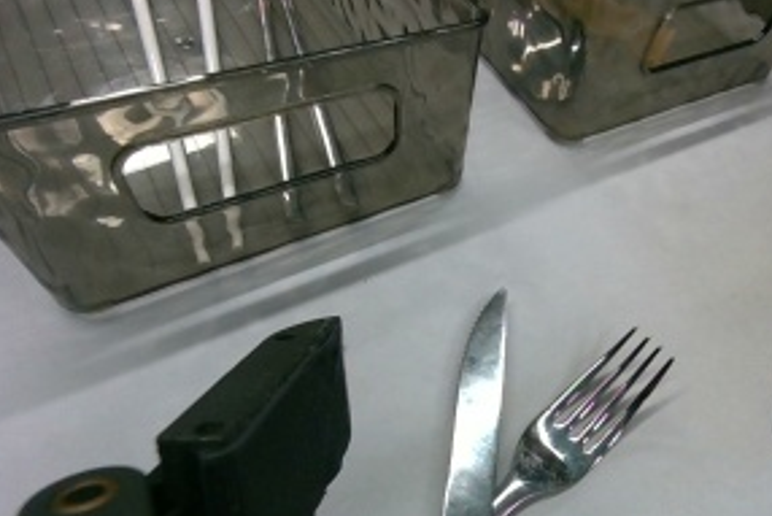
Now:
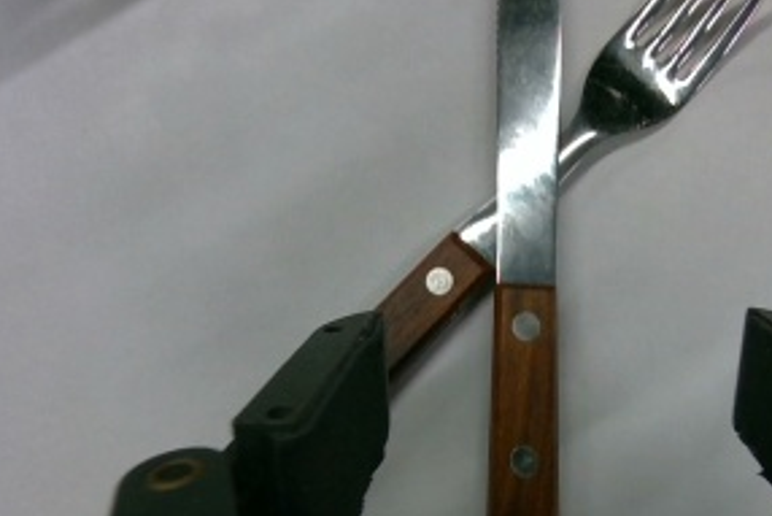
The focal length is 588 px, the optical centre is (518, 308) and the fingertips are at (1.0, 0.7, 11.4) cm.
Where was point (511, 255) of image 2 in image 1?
out of view
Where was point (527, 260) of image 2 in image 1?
out of view
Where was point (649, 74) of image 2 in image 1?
[563, 446]
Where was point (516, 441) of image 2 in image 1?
out of view
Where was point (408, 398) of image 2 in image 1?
out of view
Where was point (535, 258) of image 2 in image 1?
out of view
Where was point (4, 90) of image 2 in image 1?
[50, 407]
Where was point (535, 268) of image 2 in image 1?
out of view
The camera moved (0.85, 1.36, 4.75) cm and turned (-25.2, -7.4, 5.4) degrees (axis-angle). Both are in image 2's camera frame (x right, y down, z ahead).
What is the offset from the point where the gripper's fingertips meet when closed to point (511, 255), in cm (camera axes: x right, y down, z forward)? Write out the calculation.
Same point in image 1: out of view, so can't triangulate
Depth ≈ 13.0 cm
Right of the camera = (x - centre x) × depth / focal length = (511 - 518) × 13.0 / 588 = -0.2 cm
Down from the camera = (y - centre y) × depth / focal length = (255 - 308) × 13.0 / 588 = -1.2 cm
From the fingertips = (right, down, depth) - fingertips = (-0.2, -1.2, 13.0) - (1.0, 0.7, 11.4) = (-1.2, -1.9, 1.6) cm
Between the fingers? no
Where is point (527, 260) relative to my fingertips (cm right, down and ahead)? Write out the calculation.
Same point in image 1: out of view, so can't triangulate
Depth ≈ 13.0 cm
Right of the camera = (x - centre x) × depth / focal length = (527 - 518) × 13.0 / 588 = 0.2 cm
Down from the camera = (y - centre y) × depth / focal length = (260 - 308) × 13.0 / 588 = -1.1 cm
From the fingertips = (right, down, depth) - fingertips = (0.2, -1.1, 13.0) - (1.0, 0.7, 11.4) = (-0.8, -1.8, 1.6) cm
Between the fingers? no
